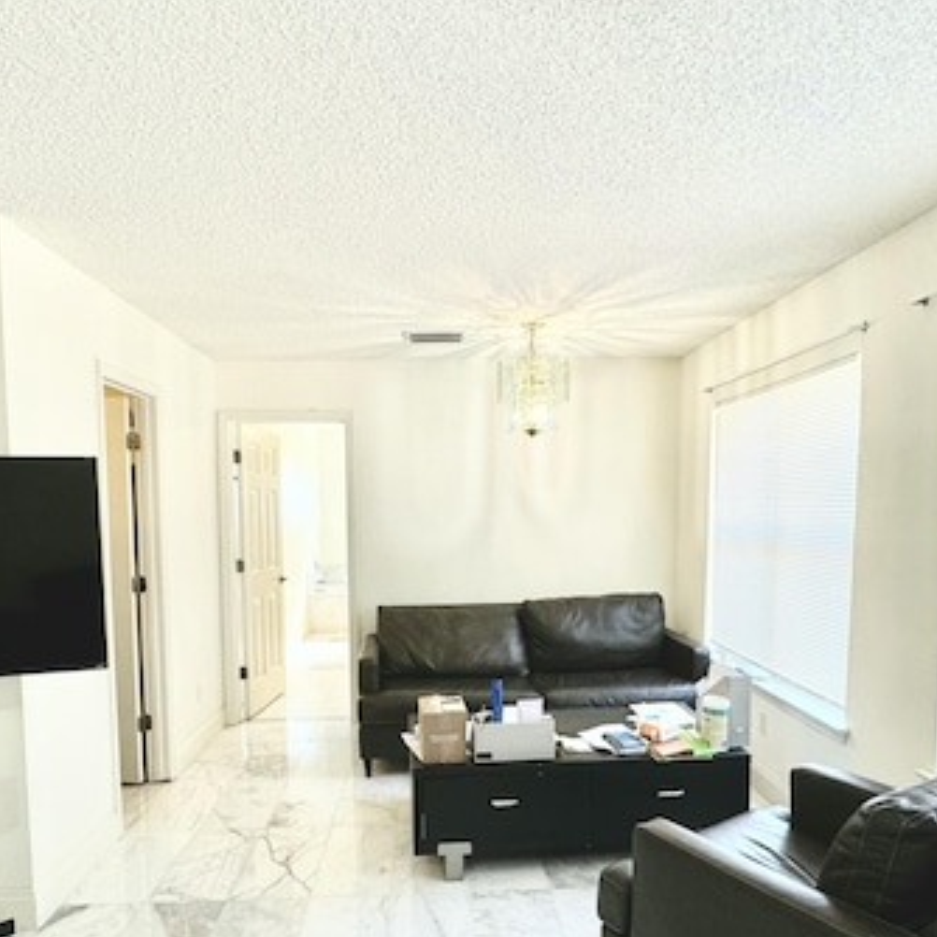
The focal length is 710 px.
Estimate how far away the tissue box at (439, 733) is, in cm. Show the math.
Endpoints: (442, 694), (442, 763)
True size ~ 27.0 cm
Apparent size = 763 - 694 = 69 px
Depth = focal length * true size / apparent size = 710 * 27.0 / 69 = 277.8 cm
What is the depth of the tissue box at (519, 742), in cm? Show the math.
Endpoints: (471, 743), (556, 738)
True size ~ 32.8 cm
Apparent size = sqrt((556 - 471)**2 + (743 - 738)**2) = 85 px
Depth = focal length * true size / apparent size = 710 * 32.8 / 85 = 274.0 cm
